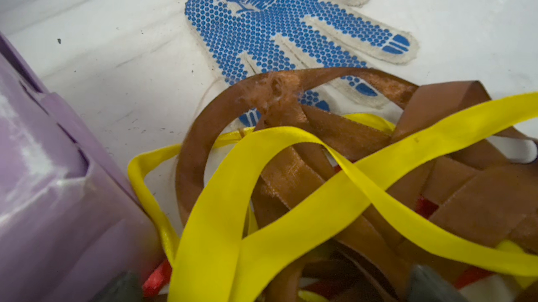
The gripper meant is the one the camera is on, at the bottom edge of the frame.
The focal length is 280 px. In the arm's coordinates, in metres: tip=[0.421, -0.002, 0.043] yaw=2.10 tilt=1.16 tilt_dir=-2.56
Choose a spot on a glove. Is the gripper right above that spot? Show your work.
Glove: pixel (271, 19)
Spot straight below the gripper: (279, 301)
Offset right in the picture ≈ -0.003 m
Offset up in the picture ≈ 0.175 m
Picture right, in the arm's axes = (cos(yaw), sin(yaw)) = (cos(2.10), sin(2.10)) = (-0.505, 0.863)
Picture up, in the arm's axes = (-sin(yaw), cos(yaw)) = (-0.863, -0.505)
Move = offset right * picture right + offset up * picture up = -0.003 * (-0.505, 0.863) + 0.175 * (-0.863, -0.505) = (-0.150, -0.091) m
New position = tip + move = (0.421, -0.002) + (-0.150, -0.091) = (0.271, -0.093) m
Length of the move = sqrt((-0.150)^2 + (-0.091)^2) = 0.175 m
Lined up (within 0.02 m)? 0.175 >= 0.02, so no
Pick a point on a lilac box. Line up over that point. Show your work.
Lilac box: pixel (10, 222)
Spot straight below the gripper: (279, 301)
Offset right in the picture ≈ -0.054 m
Offset up in the picture ≈ 0.003 m
Picture right, in the arm's axes = (cos(yaw), sin(yaw)) = (cos(2.10), sin(2.10)) = (-0.505, 0.863)
Picture up, in the arm's axes = (-sin(yaw), cos(yaw)) = (-0.863, -0.505)
Move = offset right * picture right + offset up * picture up = -0.054 * (-0.505, 0.863) + 0.003 * (-0.863, -0.505) = (0.025, -0.048) m
New position = tip + move = (0.421, -0.002) + (0.025, -0.048) = (0.446, -0.050) m
Length of the move = sqrt(0.025^2 + (-0.048)^2) = 0.054 m
Lined up already (within 0.02 m)? 0.054 >= 0.02, so no
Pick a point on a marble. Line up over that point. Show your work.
Marble: pixel (518, 17)
Spot straight below the gripper: (279, 301)
Offset right in the picture ≈ 0.167 m
Offset up in the picture ≈ 0.155 m
Picture right, in the arm's axes = (cos(yaw), sin(yaw)) = (cos(2.10), sin(2.10)) = (-0.505, 0.863)
Picture up, in the arm's axes = (-sin(yaw), cos(yaw)) = (-0.863, -0.505)
Move = offset right * picture right + offset up * picture up = 0.167 * (-0.505, 0.863) + 0.155 * (-0.863, -0.505) = (-0.218, 0.066) m
New position = tip + move = (0.421, -0.002) + (-0.218, 0.066) = (0.203, 0.064) m
Length of the move = sqrt((-0.218)^2 + 0.066^2) = 0.228 m
Lined up already (within 0.02 m)? 0.228 >= 0.02, so no
